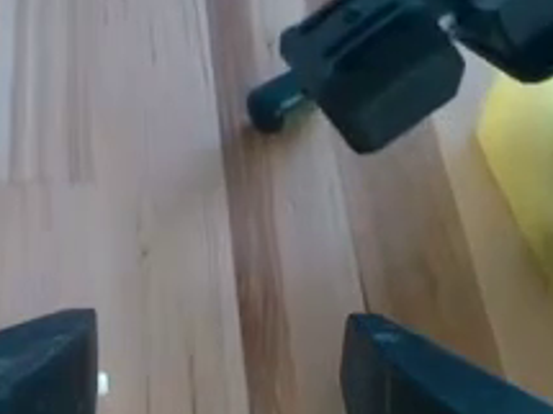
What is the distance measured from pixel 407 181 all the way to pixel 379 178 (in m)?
0.01

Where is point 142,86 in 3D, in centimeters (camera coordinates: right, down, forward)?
(-5.3, -4.7, 32.1)

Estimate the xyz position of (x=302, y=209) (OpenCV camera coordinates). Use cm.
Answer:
(0.8, 0.1, 30.7)

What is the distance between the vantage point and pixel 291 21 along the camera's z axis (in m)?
0.36

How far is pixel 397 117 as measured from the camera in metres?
0.21

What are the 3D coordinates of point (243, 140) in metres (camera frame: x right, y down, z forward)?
(-0.014, -0.025, 0.319)

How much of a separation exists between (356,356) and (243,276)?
18.5 centimetres

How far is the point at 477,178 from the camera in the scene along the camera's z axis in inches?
13.22

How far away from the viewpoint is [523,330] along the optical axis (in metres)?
0.30

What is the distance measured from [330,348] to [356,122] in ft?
0.32

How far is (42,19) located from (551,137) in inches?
7.80

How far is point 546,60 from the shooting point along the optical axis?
0.22 m

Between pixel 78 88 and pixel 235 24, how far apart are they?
0.08m

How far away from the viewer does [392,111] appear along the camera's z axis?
0.690 ft

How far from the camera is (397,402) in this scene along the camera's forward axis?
90 millimetres

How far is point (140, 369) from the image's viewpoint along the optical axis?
10.17 inches

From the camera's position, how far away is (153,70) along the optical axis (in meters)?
0.33
